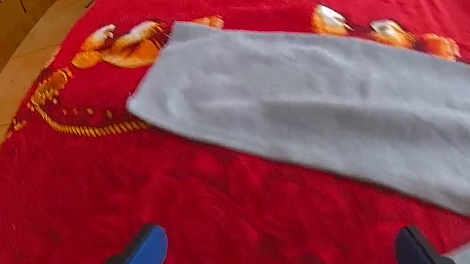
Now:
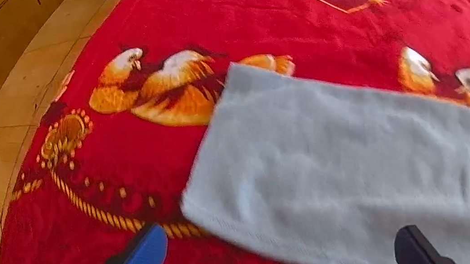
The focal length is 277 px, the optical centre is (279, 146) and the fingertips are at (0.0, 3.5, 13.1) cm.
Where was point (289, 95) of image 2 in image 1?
[216, 39]
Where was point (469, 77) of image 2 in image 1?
[382, 25]
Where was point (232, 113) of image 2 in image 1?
[172, 53]
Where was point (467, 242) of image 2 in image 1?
[366, 135]
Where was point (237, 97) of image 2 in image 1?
[178, 43]
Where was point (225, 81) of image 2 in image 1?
[170, 34]
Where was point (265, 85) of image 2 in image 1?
[199, 35]
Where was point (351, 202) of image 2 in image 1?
[254, 101]
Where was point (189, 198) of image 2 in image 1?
[134, 102]
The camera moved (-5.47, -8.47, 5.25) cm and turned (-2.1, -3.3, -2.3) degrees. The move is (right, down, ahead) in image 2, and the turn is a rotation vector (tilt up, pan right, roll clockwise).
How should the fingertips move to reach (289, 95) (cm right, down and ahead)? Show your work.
Same point in image 1: (216, 39)
Lens distortion: too large to triangulate
Depth by eye ~ 21.9 cm
Right of the camera = (x - centre x) * depth / focal length = (289 - 279) * 21.9 / 277 = 0.8 cm
Down from the camera = (y - centre y) * depth / focal length = (95 - 146) * 21.9 / 277 = -4.0 cm
Offset = (right, down, depth) - fingertips = (0.8, -4.0, 21.9) - (0.0, 3.5, 13.1) = (0.8, -7.5, 8.8) cm
Would closing now pinch that exact spot? no
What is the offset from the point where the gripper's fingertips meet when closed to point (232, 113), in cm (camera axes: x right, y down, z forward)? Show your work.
Same point in image 1: (172, 53)
Lens distortion: too large to triangulate
Depth by eye ~ 20.7 cm
Right of the camera = (x - centre x) * depth / focal length = (232 - 279) * 20.7 / 277 = -3.5 cm
Down from the camera = (y - centre y) * depth / focal length = (113 - 146) * 20.7 / 277 = -2.5 cm
Offset = (right, down, depth) - fingertips = (-3.5, -2.5, 20.7) - (0.0, 3.5, 13.1) = (-3.5, -6.0, 7.6) cm
Would closing now pinch that exact spot? no
